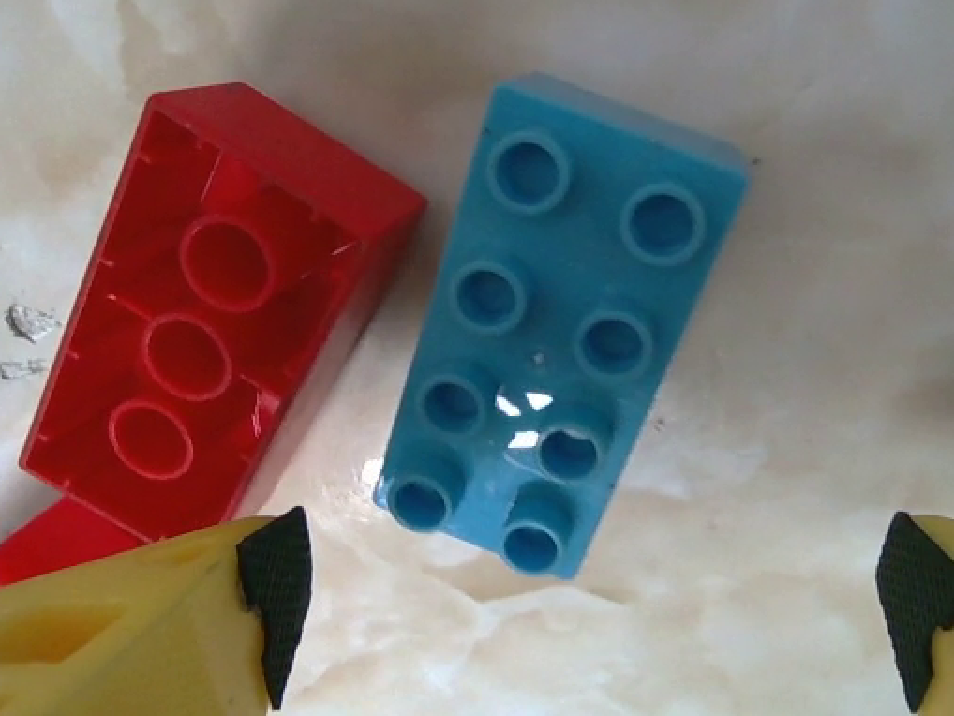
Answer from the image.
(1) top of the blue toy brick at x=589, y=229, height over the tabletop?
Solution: 0.8 inches.
